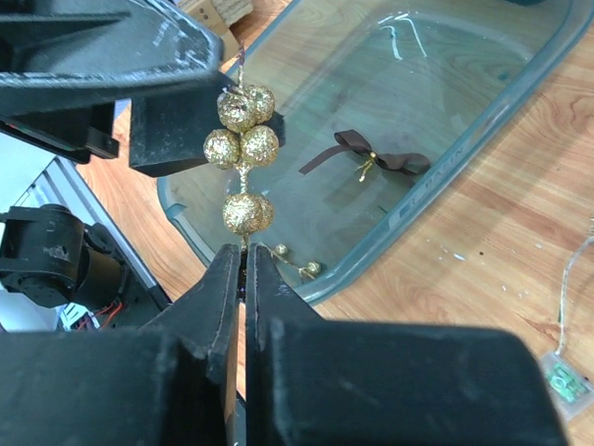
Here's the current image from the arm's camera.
Going by the picture, should the brown bow be shifted right or left to make it more off-centre? -> right
If the brown bow were pushed sideways toward the image's nearest edge, would it go right or left? -> right
